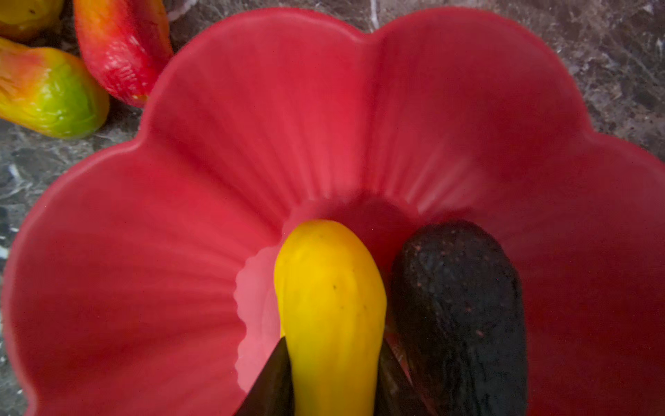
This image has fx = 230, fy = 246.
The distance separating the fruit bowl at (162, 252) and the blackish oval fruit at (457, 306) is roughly 5 inches.
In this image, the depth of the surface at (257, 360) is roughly 5 inches.
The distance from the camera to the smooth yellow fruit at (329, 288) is 3 inches.
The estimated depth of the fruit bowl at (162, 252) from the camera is 4 inches.
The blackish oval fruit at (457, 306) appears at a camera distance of 4 inches.
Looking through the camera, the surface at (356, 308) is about 3 inches away.
